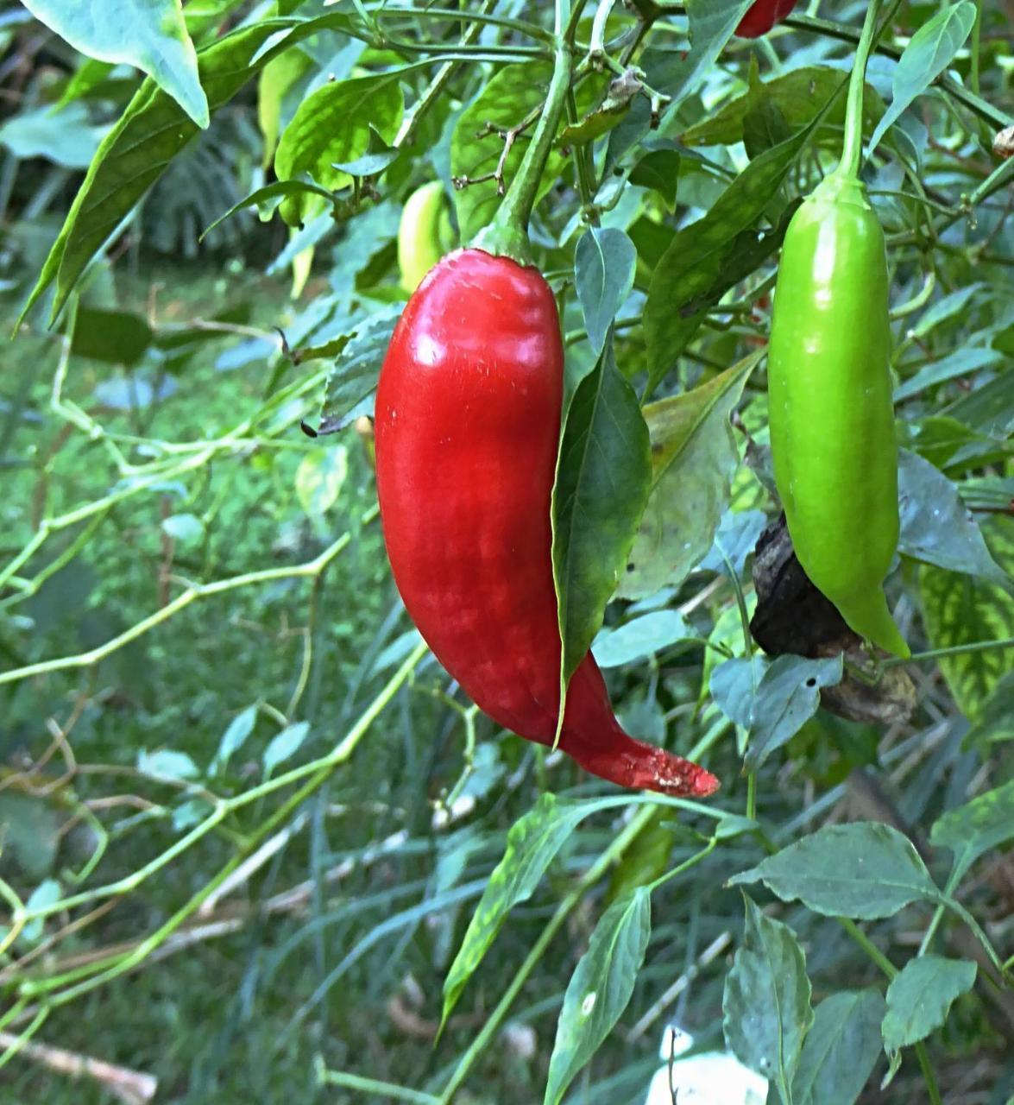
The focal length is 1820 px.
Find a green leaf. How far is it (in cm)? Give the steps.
Pixel: (595, 501)
Endpoints: (565, 684), (608, 343)
Apparent size = √((608 − 565)² + (684 − 343)²) = 344 px
Actual size ≈ 6.4 cm
Distance from the camera = focal length × actual size / apparent size = 1820 × 6.4 / 344 = 33.9 cm
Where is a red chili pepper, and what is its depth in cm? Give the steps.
Pixel: (495, 509)
Endpoints: (433, 271), (588, 770)
Apparent size = √((588 − 433)² + (770 − 271)²) = 523 px
Actual size ≈ 10.2 cm
Distance from the camera = focal length × actual size / apparent size = 1820 × 10.2 / 523 = 35.5 cm
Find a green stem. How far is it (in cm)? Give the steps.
Pixel: (528, 170)
Endpoints: (501, 255), (559, 11)
Apparent size = √((559 − 501)² + (255 − 11)²) = 251 px
Actual size ≈ 4.9 cm
Distance from the camera = focal length × actual size / apparent size = 1820 × 4.9 / 251 = 35.5 cm
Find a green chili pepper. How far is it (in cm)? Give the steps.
Pixel: (423, 233)
Endpoints: (410, 291), (435, 180)
Apparent size = √((435 − 410)² + (291 − 180)²) = 114 px
Actual size ≈ 3.5 cm
Distance from the camera = focal length × actual size / apparent size = 1820 × 3.5 / 114 = 55.9 cm
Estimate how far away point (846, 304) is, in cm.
31.3
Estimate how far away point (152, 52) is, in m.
0.31
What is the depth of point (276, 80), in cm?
60.6
